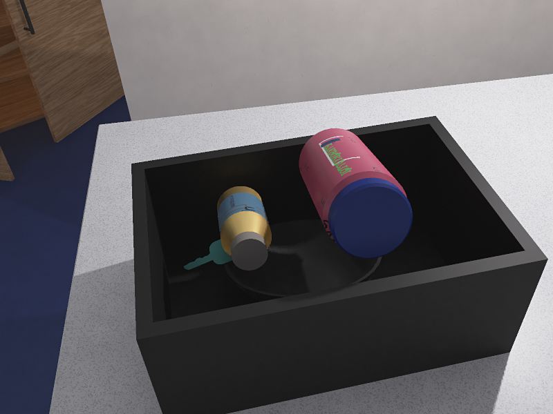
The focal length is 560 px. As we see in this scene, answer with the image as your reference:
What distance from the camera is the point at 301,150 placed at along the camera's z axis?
0.53 m

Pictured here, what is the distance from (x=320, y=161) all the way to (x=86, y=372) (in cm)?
27.6

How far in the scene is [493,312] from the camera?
447 millimetres

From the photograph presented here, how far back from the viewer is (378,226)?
0.41 metres

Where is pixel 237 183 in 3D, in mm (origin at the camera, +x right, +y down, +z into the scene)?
(-38, -23, 550)

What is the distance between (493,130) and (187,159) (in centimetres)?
43.3

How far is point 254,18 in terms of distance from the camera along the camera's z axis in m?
1.05

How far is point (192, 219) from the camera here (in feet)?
1.86

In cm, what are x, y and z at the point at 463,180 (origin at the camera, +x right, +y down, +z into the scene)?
(16.6, -2.4, 50.1)

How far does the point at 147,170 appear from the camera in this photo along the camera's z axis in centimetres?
51.8

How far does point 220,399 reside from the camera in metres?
0.45

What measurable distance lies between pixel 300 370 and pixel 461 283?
0.14 metres

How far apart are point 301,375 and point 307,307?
0.08 m

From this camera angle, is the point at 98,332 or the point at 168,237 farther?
the point at 168,237

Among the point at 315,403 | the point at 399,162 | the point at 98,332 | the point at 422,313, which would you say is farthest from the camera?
the point at 399,162

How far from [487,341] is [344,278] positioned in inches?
5.46

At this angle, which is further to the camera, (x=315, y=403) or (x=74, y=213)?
(x=74, y=213)

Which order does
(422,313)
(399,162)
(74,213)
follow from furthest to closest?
(74,213) > (399,162) > (422,313)

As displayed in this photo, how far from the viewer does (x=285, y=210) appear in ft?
1.93

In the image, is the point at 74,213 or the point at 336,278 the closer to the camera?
the point at 336,278

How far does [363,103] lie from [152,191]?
0.39 metres

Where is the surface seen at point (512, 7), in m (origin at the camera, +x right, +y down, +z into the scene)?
(0.462, -0.391, 1.105)

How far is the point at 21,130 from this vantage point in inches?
75.88
